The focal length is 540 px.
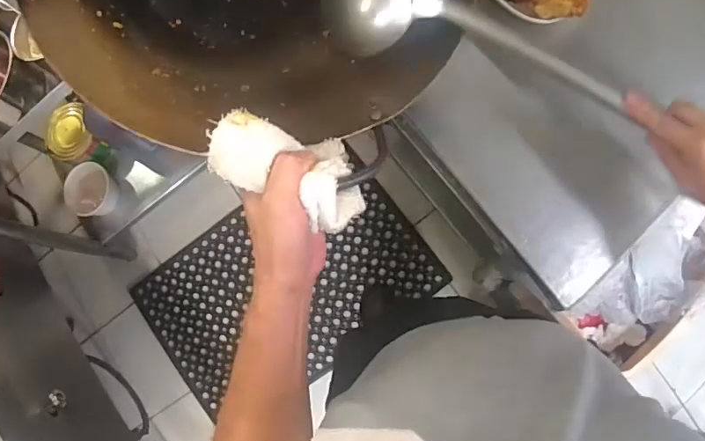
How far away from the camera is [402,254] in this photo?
1.35 meters

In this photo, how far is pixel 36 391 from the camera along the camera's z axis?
799mm

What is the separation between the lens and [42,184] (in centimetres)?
152.2

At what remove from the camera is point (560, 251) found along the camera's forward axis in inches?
21.79

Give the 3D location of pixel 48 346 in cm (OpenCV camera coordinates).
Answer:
(-59.4, 26.6, 92.9)

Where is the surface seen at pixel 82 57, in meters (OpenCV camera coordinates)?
(-0.226, -0.132, 0.396)

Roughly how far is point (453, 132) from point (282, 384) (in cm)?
32.5

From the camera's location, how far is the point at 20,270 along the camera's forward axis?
3.227 feet

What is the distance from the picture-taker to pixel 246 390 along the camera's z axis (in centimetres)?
41.7

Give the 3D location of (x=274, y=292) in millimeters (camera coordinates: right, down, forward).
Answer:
(-59, 55, 407)

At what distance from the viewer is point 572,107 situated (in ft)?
1.86

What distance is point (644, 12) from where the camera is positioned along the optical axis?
568mm

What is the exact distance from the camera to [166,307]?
1.40m
